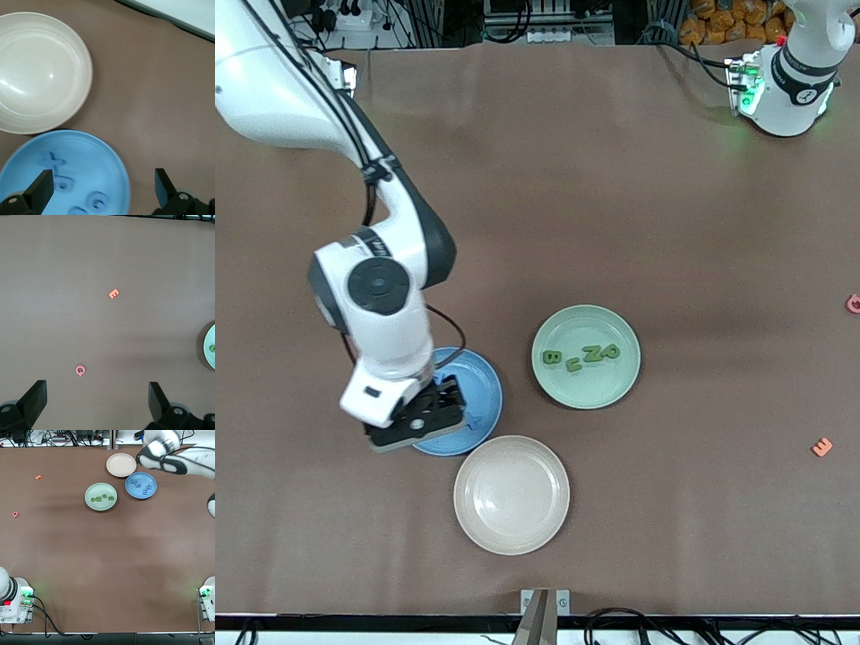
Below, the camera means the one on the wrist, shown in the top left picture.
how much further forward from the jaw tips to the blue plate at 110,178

12.0 centimeters

